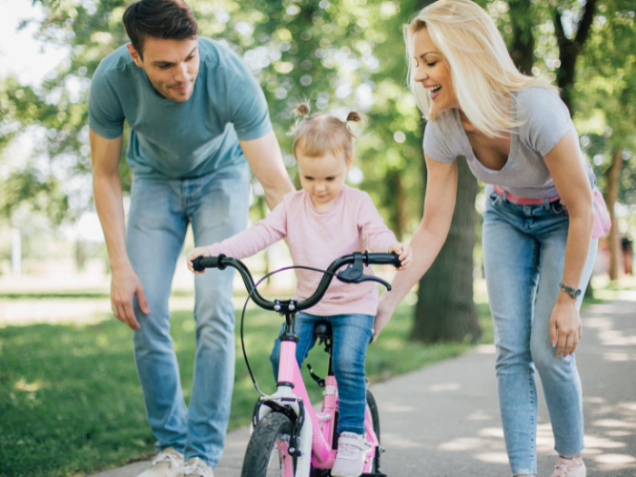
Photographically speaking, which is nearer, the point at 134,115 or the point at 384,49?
the point at 134,115

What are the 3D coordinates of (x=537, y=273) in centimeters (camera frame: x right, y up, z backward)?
(98, -16, -263)

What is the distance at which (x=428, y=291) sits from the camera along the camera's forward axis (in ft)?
25.0

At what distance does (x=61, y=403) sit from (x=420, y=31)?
3.68 m

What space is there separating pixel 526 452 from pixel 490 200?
3.68 ft

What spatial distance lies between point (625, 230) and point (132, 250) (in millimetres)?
31108

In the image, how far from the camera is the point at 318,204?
8.16 feet

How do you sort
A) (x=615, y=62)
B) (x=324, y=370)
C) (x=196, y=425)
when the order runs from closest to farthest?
1. (x=196, y=425)
2. (x=324, y=370)
3. (x=615, y=62)

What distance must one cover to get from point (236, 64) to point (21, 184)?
14.4 meters

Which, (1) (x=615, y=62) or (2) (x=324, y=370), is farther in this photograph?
(1) (x=615, y=62)

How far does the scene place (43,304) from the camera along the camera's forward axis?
1394 centimetres

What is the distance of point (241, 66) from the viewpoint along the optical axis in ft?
9.46

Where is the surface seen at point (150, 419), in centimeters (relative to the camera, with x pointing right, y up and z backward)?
(-82, -88, -286)

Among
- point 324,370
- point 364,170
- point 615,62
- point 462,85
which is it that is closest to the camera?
point 462,85

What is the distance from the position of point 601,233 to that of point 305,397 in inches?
55.1

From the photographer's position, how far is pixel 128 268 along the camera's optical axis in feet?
9.35

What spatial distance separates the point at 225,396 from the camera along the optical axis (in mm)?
2792

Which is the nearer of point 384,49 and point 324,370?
point 324,370

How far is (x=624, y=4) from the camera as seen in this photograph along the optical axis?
21.9 ft

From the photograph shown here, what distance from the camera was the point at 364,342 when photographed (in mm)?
2358

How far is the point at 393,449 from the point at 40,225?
50261 mm

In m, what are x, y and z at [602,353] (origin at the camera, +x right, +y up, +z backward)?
(3.11, -1.26, -6.43)

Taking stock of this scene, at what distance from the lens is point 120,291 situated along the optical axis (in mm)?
2798
